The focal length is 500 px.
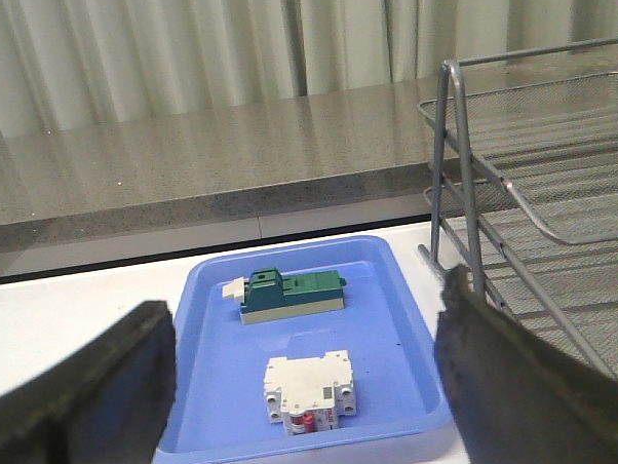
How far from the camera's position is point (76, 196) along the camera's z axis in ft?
2.565

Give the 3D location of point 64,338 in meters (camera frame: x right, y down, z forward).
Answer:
(-0.297, 0.129, 0.619)

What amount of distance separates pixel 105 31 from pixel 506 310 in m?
1.008

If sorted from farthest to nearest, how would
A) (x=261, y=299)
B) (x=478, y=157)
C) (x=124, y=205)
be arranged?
(x=124, y=205) > (x=261, y=299) > (x=478, y=157)

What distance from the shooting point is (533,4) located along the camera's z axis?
115.7 cm

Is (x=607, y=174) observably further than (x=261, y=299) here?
No

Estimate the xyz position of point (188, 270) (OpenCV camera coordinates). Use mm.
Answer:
(-173, 55, 726)

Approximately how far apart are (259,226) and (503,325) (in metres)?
0.663

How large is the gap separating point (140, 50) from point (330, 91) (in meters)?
0.443

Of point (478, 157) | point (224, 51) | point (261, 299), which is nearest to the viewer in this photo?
point (478, 157)

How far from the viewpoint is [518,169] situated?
0.484 meters

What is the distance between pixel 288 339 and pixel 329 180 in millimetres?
253

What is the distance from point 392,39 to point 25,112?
34.64 inches

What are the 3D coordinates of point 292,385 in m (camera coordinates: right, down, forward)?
(-0.015, 0.131, 0.436)

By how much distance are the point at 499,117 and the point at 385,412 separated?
382 mm

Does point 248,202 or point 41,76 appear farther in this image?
point 41,76

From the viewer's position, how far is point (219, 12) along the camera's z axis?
1064mm

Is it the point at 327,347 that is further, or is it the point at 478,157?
the point at 327,347

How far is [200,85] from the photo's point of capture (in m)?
1.161

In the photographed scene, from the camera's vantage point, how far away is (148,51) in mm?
1115

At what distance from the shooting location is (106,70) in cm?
109.8

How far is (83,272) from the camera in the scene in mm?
764

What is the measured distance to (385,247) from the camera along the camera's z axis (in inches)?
25.31
